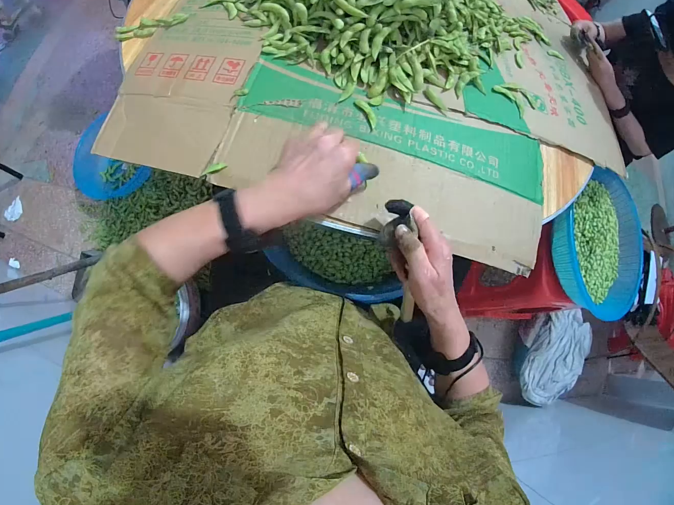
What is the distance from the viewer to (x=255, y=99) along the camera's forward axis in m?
0.396

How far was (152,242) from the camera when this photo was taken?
0.901ft

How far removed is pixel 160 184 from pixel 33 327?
2.554ft

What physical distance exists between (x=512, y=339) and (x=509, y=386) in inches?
7.52

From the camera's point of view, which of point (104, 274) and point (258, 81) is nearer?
point (104, 274)

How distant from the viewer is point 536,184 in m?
0.429

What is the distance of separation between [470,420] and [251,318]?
320 millimetres

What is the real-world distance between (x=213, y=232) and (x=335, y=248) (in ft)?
1.143

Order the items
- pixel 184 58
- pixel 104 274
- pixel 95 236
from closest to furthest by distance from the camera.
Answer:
1. pixel 104 274
2. pixel 184 58
3. pixel 95 236

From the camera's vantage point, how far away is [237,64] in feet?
1.317

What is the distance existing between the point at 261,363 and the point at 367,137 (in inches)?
12.46

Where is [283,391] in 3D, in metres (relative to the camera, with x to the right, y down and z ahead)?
(-0.038, 0.106, 0.221)

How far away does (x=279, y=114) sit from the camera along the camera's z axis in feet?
1.307

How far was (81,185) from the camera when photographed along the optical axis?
1044mm

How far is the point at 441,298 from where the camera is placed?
322mm

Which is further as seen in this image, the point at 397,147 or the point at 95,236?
the point at 95,236

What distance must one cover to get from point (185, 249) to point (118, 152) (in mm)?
239

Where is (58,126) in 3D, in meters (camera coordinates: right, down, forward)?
(-1.437, -0.652, 1.059)

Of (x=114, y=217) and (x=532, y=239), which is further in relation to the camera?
(x=114, y=217)

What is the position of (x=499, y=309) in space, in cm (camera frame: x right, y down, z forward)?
(61.6, 22.0, 105.8)

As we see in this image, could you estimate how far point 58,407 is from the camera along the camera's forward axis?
13.0cm

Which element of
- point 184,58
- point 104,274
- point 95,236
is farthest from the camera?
point 95,236

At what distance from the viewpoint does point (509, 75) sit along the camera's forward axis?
1.468 feet
